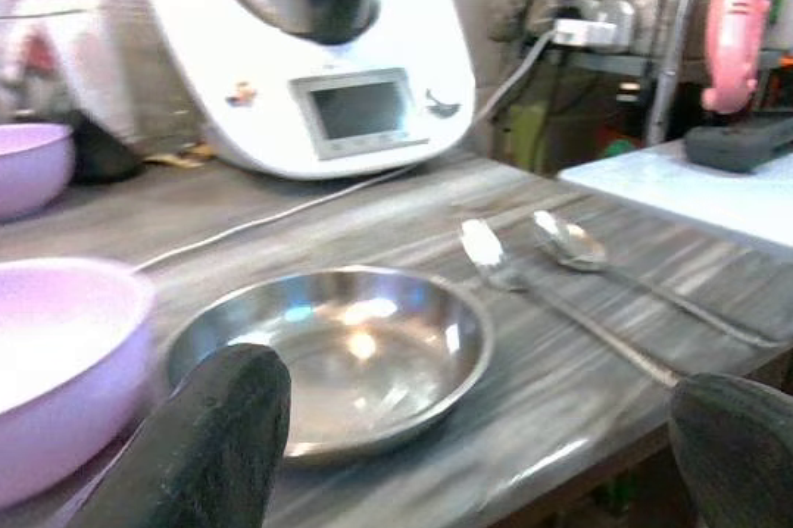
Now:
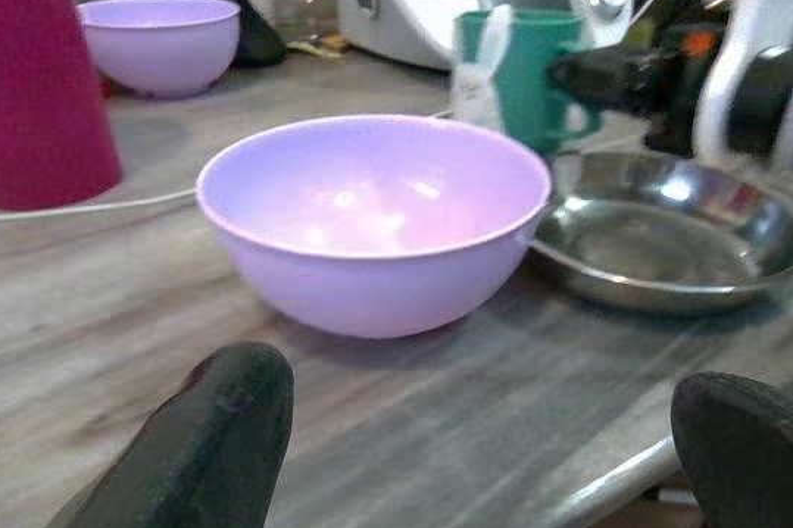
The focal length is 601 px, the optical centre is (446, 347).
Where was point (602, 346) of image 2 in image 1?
hidden
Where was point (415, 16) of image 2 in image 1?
[234, 133]
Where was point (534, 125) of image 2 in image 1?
hidden
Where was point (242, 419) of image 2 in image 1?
on the gripper
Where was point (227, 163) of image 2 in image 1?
out of view
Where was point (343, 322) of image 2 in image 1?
out of view
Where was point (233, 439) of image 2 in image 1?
on the gripper
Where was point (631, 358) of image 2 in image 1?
hidden
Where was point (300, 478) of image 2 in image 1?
out of view
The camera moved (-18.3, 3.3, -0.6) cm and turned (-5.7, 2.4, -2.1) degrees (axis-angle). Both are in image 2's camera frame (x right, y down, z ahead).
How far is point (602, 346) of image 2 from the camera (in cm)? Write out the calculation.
Match in image 1: hidden, so can't triangulate
Depth by eye ≈ 26.0 cm
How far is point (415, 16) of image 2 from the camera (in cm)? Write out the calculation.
Match in image 1: (234, 133)
Lens distortion: small
Without the rotation = (234, 133) rotated by (5.7, -2.4, 2.1) degrees = (205, 50)
Disparity in x = 205 − 415 = -210 px
Pixels from centre = 205 − 446 = -241 px
Depth = (focal length × move right − pixels from centre × move ahead) ÷ disparity = (601 × (-18.3) − (-241) × (-0.6)) ÷ (-210) = (-10998.3 − 144.6) ÷ (-210) = -11142.9 ÷ (-210) = 53.1 cm
